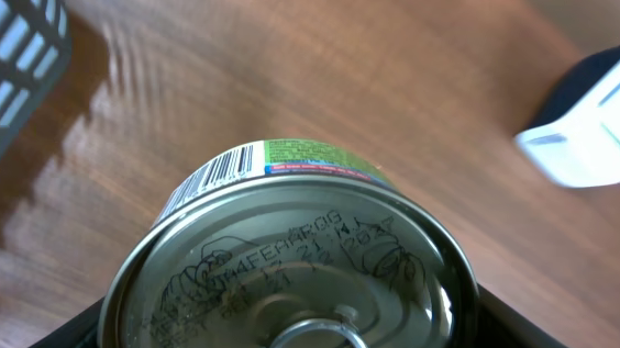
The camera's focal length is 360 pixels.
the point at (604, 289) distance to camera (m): 0.399
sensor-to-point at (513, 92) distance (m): 0.370
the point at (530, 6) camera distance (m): 0.376
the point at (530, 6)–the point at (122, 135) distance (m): 0.421
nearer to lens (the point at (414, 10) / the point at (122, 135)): point at (122, 135)
